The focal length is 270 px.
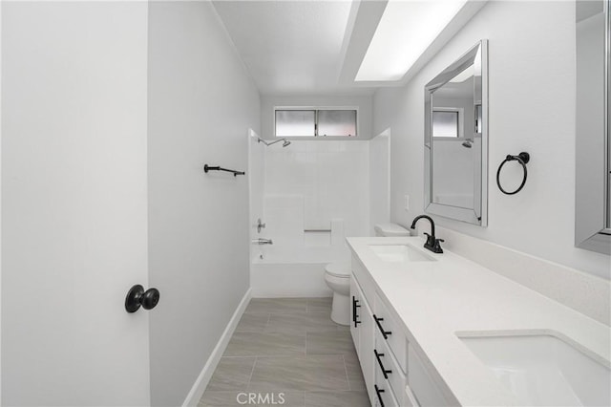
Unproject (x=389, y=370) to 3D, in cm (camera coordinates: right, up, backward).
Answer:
(33, -66, -106)

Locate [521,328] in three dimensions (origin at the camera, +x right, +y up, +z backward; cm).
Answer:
(61, -35, -76)

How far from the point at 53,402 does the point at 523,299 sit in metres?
1.32

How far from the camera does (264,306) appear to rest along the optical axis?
9.41 feet

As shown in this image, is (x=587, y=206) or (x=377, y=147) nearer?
(x=587, y=206)

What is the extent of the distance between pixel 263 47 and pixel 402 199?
189 centimetres

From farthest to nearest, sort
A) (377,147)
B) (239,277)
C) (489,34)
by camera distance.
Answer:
(377,147) → (239,277) → (489,34)

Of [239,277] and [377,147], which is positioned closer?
[239,277]

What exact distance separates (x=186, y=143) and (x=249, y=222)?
1598 mm

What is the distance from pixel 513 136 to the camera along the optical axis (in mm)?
1175

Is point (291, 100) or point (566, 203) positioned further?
point (291, 100)

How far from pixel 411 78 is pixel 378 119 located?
1.16 meters

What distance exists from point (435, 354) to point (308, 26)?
2.25m

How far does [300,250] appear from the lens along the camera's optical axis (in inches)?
150

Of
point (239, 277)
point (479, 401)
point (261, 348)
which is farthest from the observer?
point (239, 277)

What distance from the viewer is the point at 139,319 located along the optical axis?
0.72 m

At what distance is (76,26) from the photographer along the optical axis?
1.67 ft

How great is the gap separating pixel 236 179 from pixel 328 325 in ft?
5.26

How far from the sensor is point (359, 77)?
218cm

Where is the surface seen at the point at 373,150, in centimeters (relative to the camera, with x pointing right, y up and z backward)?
(93, 72, -363)

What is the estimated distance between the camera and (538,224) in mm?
1049

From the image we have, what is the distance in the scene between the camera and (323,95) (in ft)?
12.1

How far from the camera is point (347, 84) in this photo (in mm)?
2232
